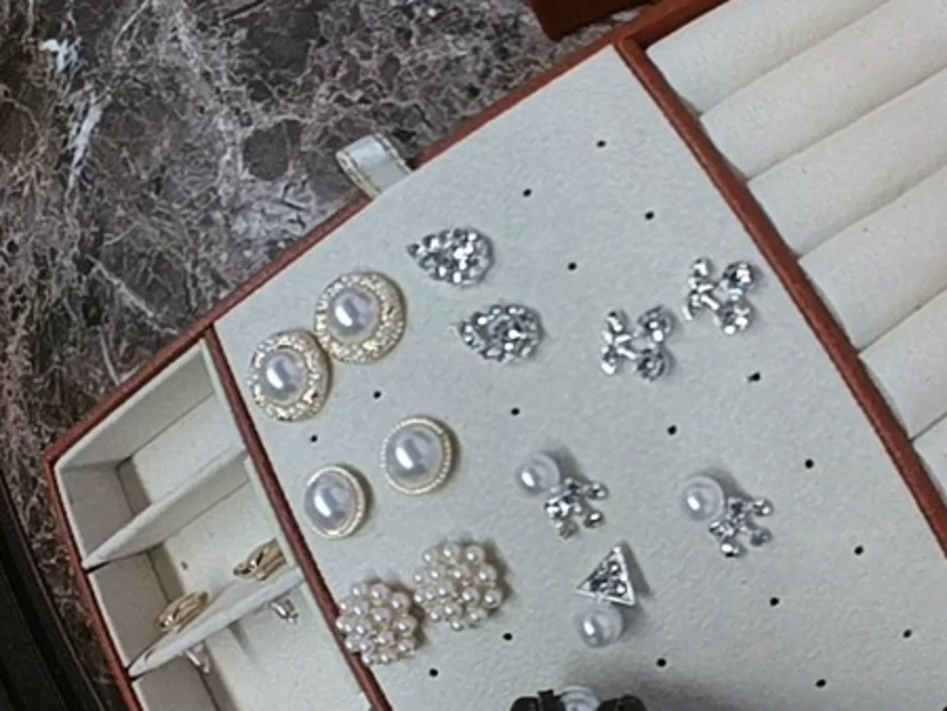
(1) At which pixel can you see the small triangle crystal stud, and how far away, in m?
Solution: (602,581), 0.100m
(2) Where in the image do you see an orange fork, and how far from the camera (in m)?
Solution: I can't spot any orange fork.
